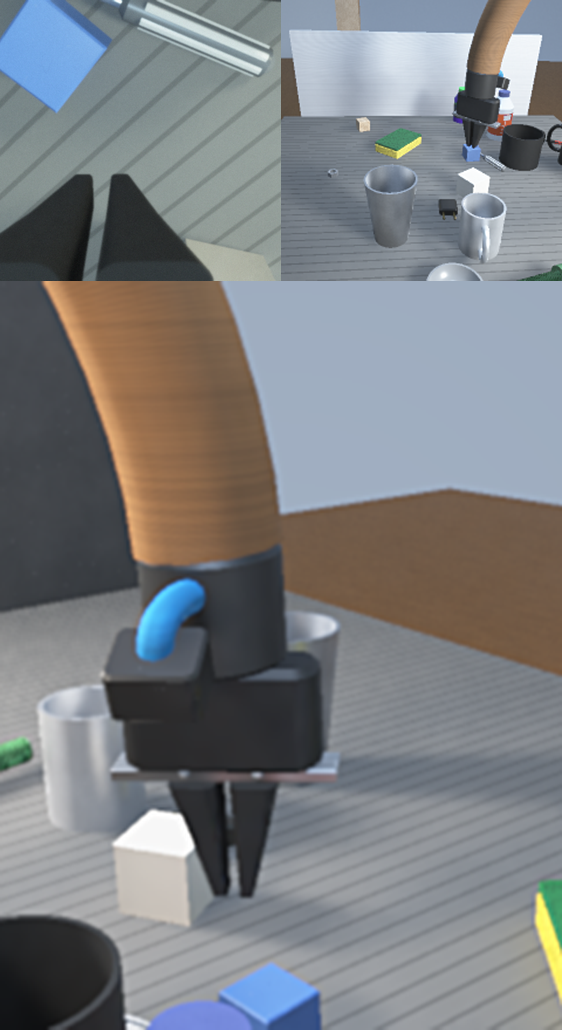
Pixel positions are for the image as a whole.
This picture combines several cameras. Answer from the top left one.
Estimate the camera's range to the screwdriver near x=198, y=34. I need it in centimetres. 15.8 centimetres
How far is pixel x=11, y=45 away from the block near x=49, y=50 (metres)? 0.014 metres
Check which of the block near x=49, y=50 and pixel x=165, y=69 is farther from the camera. pixel x=165, y=69
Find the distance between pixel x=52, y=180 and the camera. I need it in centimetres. 19.6 centimetres
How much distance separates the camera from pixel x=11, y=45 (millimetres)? 141 millimetres
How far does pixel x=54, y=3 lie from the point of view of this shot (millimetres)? 138 millimetres
